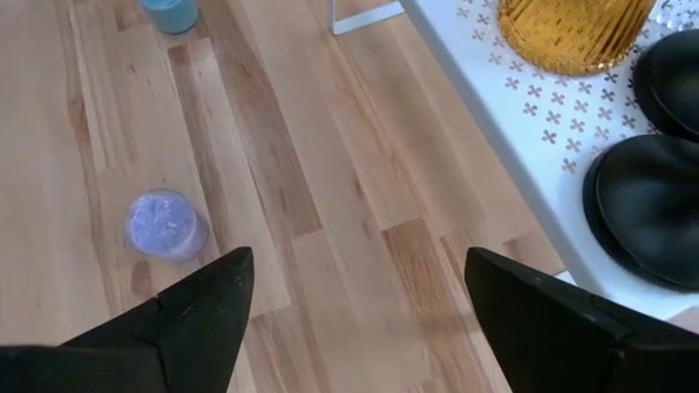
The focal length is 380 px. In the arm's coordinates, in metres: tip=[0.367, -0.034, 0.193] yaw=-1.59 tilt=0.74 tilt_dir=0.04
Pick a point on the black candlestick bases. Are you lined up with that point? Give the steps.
Black candlestick bases: pixel (652, 203)
Spot straight below the gripper: (360, 317)
Offset right in the picture ≈ 0.118 m
Offset up in the picture ≈ 0.032 m
Picture right, in the arm's axes = (cos(yaw), sin(yaw)) = (cos(-1.59), sin(-1.59)) = (-0.019, -1.000)
Picture up, in the arm's axes = (-sin(yaw), cos(yaw)) = (1.000, -0.019)
Move = offset right × picture right + offset up × picture up = 0.118 × (-0.019, -1.000) + 0.032 × (1.000, -0.019) = (0.030, -0.119) m
Goal = tip + move = (0.367, -0.034) + (0.030, -0.119) = (0.397, -0.153) m
Length of the move = √(0.030² + (-0.119)²) = 0.123 m
Lined up (within 0.02 m)? 0.123 ≥ 0.02, so no
